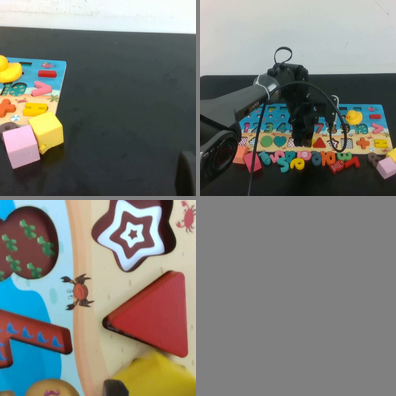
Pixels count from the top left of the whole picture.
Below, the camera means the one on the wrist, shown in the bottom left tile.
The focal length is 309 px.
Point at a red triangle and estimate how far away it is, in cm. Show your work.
Pixel: (157, 314)
Edges: (143, 341), (171, 271)
Size in pixels = sqrt((171 - 143)^2 + (341 - 271)^2) = 75 px
True size: about 3.0 cm
Distance from the camera = focal length * true size / size in pixels = 309 * 3.0 / 75 = 12.4 cm
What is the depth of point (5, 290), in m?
0.12
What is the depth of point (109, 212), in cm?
12.3
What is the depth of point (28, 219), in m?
0.12
